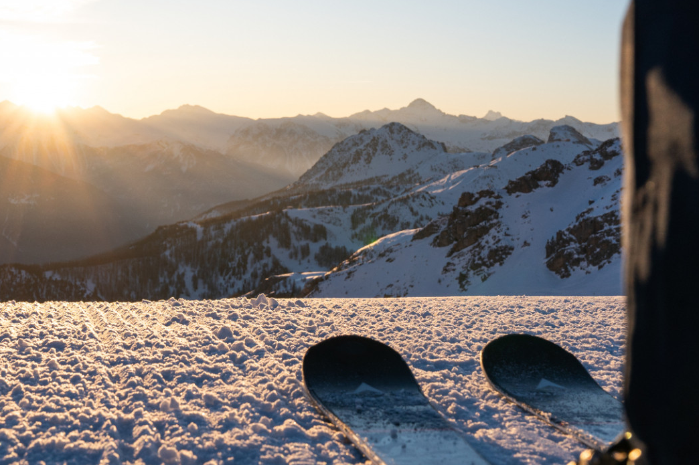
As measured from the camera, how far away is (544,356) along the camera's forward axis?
4162 millimetres

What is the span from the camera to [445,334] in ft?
18.1

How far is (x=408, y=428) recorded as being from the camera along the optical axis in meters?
3.11

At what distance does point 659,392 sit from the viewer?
0.97 meters

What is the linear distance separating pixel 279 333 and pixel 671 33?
452cm

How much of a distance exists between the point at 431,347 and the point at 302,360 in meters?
1.36

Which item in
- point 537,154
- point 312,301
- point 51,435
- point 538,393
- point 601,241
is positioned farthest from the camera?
point 537,154

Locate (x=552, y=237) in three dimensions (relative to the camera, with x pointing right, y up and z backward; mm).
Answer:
(11885, -151, -42262)

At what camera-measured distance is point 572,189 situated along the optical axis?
48.1 meters

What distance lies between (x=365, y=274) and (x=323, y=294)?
347 cm

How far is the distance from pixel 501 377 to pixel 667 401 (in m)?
3.11

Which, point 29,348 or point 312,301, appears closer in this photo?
point 29,348

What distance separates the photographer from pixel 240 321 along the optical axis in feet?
18.6

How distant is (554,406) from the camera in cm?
358

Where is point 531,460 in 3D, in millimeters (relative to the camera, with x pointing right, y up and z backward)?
(708, -911, -2909)

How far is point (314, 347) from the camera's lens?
12.5ft

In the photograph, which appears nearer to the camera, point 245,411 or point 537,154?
point 245,411

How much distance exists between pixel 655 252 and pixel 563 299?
763cm

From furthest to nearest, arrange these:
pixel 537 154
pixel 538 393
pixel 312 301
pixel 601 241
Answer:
pixel 537 154, pixel 601 241, pixel 312 301, pixel 538 393

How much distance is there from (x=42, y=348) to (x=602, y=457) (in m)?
4.09

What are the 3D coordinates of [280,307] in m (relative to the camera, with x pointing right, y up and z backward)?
(-0.70, -0.74, -6.59)

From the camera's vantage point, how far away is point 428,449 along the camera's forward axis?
2872 millimetres

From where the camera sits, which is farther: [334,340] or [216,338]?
[216,338]
